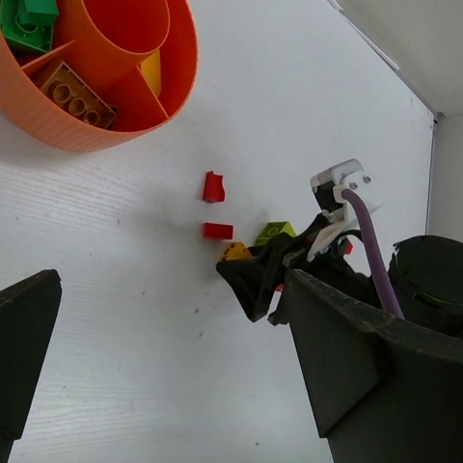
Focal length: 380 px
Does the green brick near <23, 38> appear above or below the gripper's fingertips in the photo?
above
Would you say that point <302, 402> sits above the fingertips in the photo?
no
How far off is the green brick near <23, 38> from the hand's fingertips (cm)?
18.1 centimeters
